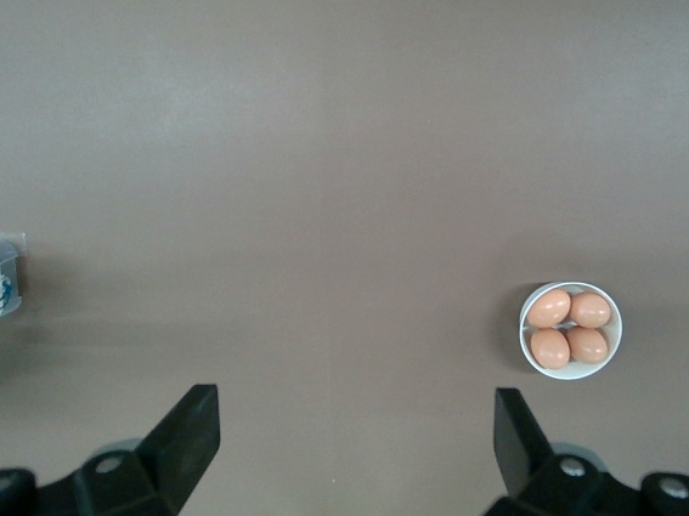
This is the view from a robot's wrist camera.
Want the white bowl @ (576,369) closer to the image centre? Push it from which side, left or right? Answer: Right.
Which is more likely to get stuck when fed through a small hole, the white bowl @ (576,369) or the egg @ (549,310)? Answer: The white bowl.
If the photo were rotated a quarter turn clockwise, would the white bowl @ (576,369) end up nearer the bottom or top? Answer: Bottom.
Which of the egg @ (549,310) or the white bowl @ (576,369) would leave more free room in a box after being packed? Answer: The egg.
